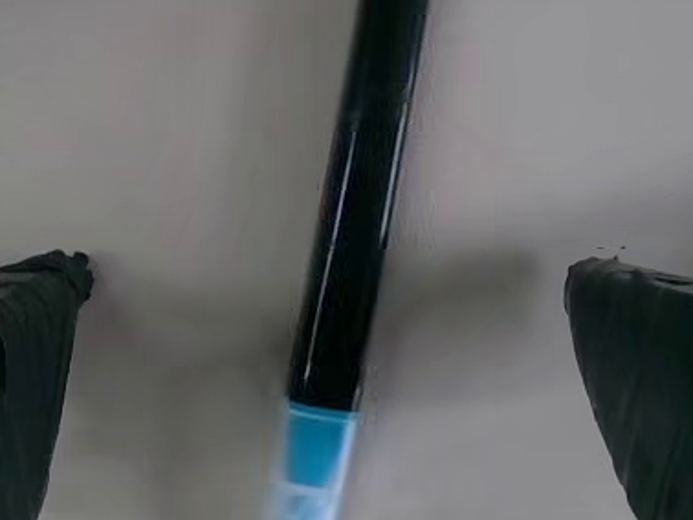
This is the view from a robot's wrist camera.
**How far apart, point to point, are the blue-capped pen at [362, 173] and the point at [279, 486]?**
Looks like 4.7 centimeters.

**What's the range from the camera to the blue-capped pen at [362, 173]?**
About 9.6 centimeters.

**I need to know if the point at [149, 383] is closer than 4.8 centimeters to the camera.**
no

